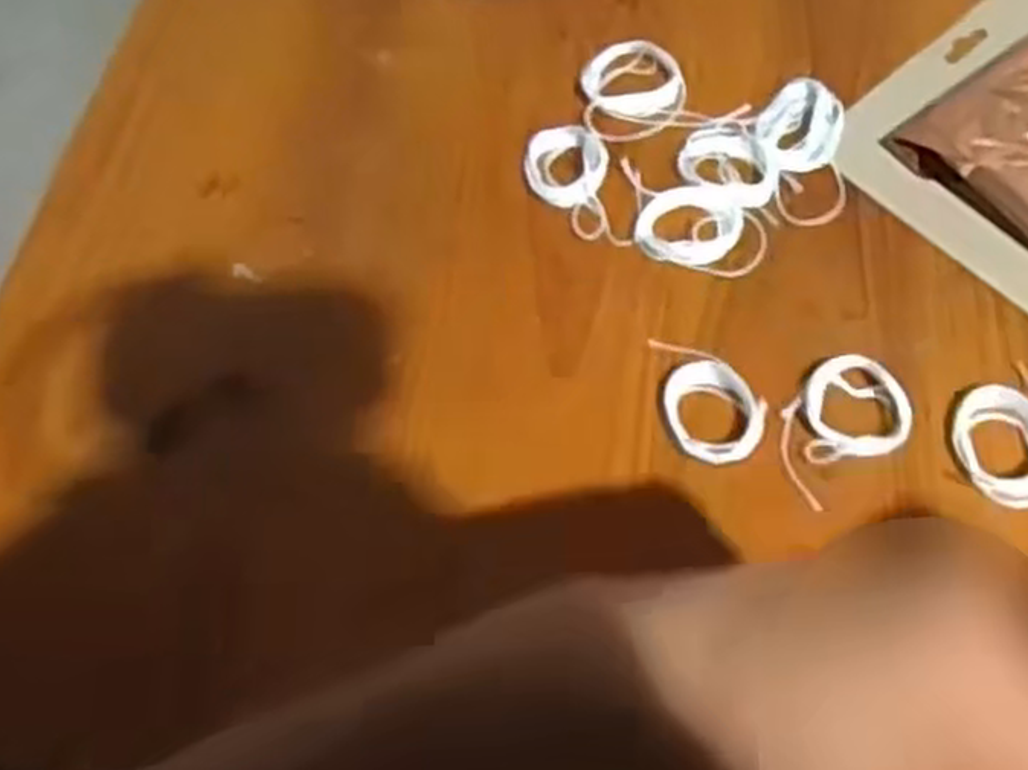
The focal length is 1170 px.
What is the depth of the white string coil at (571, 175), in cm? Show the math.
Edge pixels: (580, 124), (581, 238)
True size ≈ 4.9 cm
Apparent size = √((581 − 580)² + (238 − 124)²) = 114 px
Depth = focal length × true size ÷ apparent size = 1170 × 4.9 ÷ 114 = 50.3 cm
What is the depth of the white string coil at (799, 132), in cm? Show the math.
Edge pixels: (799, 78), (799, 175)
True size ≈ 4.3 cm
Apparent size = 175 − 78 = 97 px
Depth = focal length × true size ÷ apparent size = 1170 × 4.3 ÷ 97 = 51.9 cm
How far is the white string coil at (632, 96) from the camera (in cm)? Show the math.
Edge pixels: (578, 89), (686, 89)
True size ≈ 4.9 cm
Apparent size = 686 − 578 = 108 px
Depth = focal length × true size ÷ apparent size = 1170 × 4.9 ÷ 108 = 53.1 cm
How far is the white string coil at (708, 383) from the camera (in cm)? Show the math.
Edge pixels: (714, 357), (714, 466)
True size ≈ 4.1 cm
Apparent size = 466 − 357 = 109 px
Depth = focal length × true size ÷ apparent size = 1170 × 4.1 ÷ 109 = 44.0 cm
